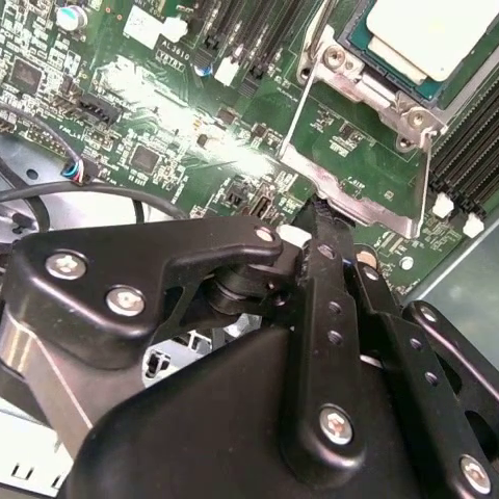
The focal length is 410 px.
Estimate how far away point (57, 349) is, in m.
0.07
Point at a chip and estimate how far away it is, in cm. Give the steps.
Position in the image: (26, 77)
Opposite edges: (12, 72), (39, 81)
Size in the image = √((39 - 12)² + (81 - 72)²) = 28 px
True size ≈ 1.2 cm
Depth = focal length × true size / size in the image = 410 × 1.2 / 28 = 17.6 cm
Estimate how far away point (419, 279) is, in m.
0.24
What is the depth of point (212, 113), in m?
0.19
